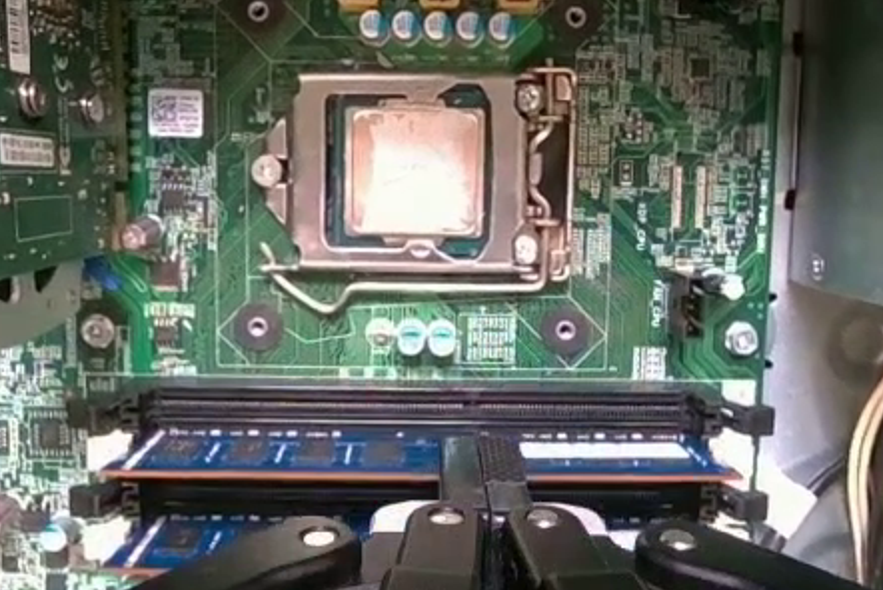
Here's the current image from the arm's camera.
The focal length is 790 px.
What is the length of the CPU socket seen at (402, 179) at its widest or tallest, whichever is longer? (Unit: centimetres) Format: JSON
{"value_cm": 7.3}
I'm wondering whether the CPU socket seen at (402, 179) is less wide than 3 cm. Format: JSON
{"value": false}
